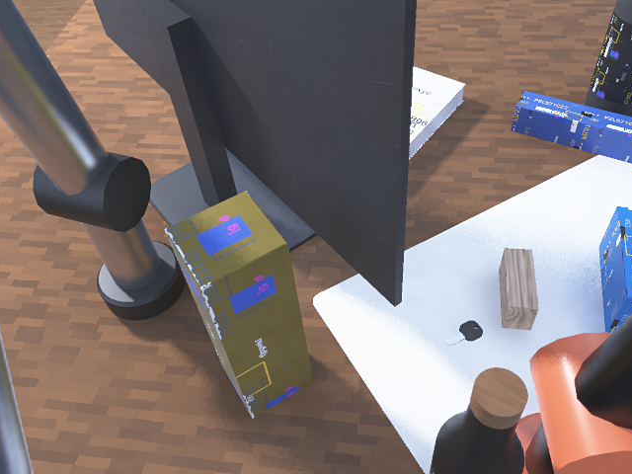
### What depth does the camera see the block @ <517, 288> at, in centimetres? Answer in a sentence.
The block @ <517, 288> is at a depth of 59.9 centimetres.

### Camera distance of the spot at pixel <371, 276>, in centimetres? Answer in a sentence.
From the viewpoint of this photo, the spot at pixel <371, 276> is 51.0 centimetres away.

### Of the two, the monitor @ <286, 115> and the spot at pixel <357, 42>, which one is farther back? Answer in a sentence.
Of the monitor @ <286, 115> and the spot at pixel <357, 42>, the more remote from the camera is the monitor @ <286, 115>.

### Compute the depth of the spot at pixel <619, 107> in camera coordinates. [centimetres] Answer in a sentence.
The range from the camera to the spot at pixel <619, 107> is 78.2 centimetres.

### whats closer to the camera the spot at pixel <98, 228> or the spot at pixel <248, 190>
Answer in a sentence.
Between the spot at pixel <98, 228> and the spot at pixel <248, 190>, the lens is nearest to the spot at pixel <98, 228>.

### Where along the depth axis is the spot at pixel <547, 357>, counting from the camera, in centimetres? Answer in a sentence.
The image puts the spot at pixel <547, 357> at a depth of 41.3 centimetres.

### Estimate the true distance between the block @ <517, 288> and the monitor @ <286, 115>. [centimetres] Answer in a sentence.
The segment joining the block @ <517, 288> and the monitor @ <286, 115> has a length of 30.2 centimetres.

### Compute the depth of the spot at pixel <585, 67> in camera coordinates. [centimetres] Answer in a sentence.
In camera coordinates, the spot at pixel <585, 67> has a depth of 90.1 centimetres.

